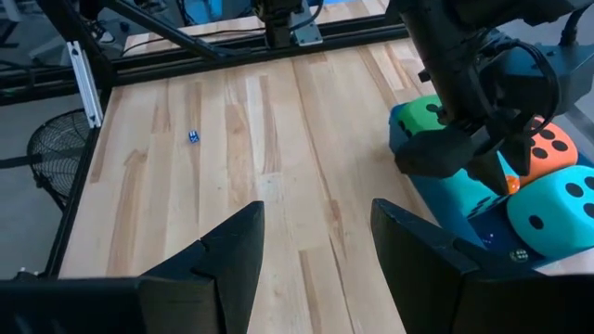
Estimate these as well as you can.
30 cm — is the spot at pixel x=353, y=131 closer than that to the camera? True or false? false
What's the difference between how far the spot at pixel x=264, y=276 is and how far the spot at pixel x=546, y=56 is from the camera? No need to be exact. Use a full sentence. The depth of the spot at pixel x=264, y=276 exceeds that of the spot at pixel x=546, y=56 by 15 cm.
If you stretched a string from the spot at pixel x=225, y=101 straight to the spot at pixel x=20, y=222, how long would it be? No need to be exact. Use a full sentence. A string stretched from the spot at pixel x=225, y=101 to the spot at pixel x=20, y=222 would measure 149 cm.
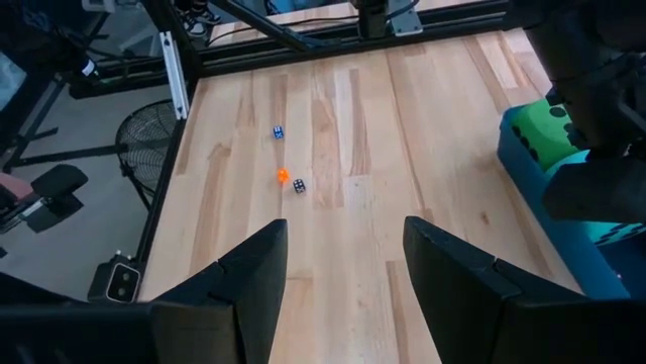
97 cm — is the spot at pixel x=508, y=41 closer than that to the camera? True or false? true
If you stretched a string from the spot at pixel x=609, y=174 straight to the spot at pixel x=15, y=72, how long would it be? No need to be exact. Use a full sentence. A string stretched from the spot at pixel x=609, y=174 to the spot at pixel x=15, y=72 would measure 304 cm.
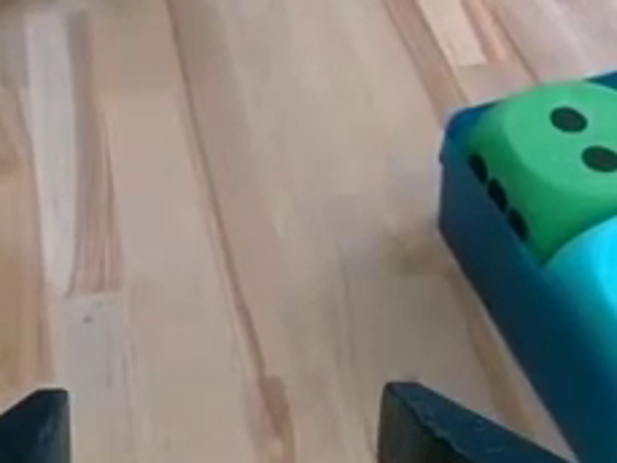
67 cm — is the spot at pixel x=386, y=353 closer than that to the camera? True or false? true
If you stretched a string from the spot at pixel x=386, y=353 straight to the spot at pixel x=157, y=362, how long would it be? No need to be exact. Use a full sentence. A string stretched from the spot at pixel x=386, y=353 to the spot at pixel x=157, y=362 would measure 11 cm.
